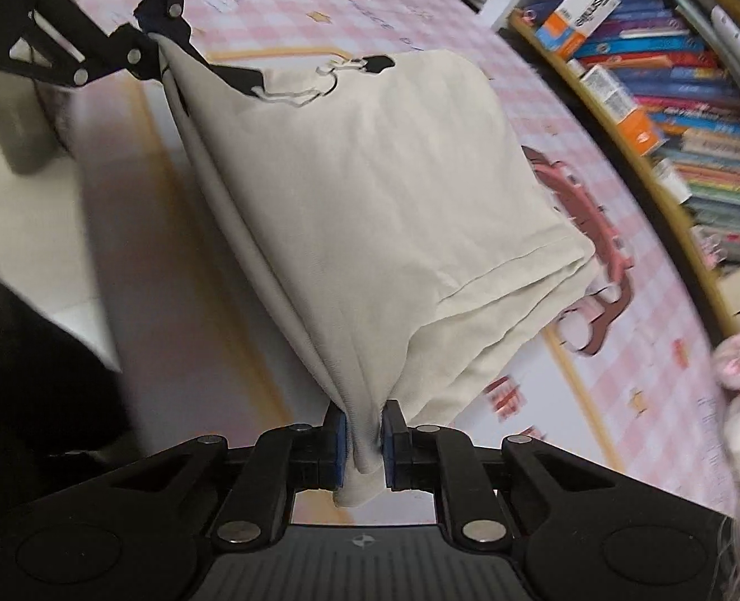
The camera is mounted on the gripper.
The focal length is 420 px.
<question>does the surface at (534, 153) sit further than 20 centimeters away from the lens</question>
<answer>yes</answer>
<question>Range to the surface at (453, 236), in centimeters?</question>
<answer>The camera is 25.1 centimeters from the surface at (453, 236).</answer>
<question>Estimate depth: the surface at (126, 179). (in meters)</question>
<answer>Maybe 0.207 meters.</answer>
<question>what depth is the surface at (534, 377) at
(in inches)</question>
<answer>Around 10.2 inches.</answer>
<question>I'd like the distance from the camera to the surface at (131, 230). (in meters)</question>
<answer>Maybe 0.196 meters.</answer>
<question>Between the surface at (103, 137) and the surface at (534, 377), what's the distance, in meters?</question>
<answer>I get 0.320 meters.</answer>
